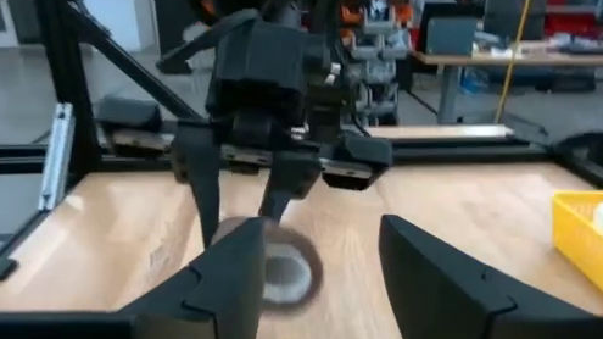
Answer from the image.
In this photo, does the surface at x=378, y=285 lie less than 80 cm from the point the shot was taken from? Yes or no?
Yes.
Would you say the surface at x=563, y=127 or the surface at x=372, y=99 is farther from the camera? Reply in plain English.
That's the surface at x=563, y=127.
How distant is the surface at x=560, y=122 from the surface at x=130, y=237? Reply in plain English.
approx 353.7 cm
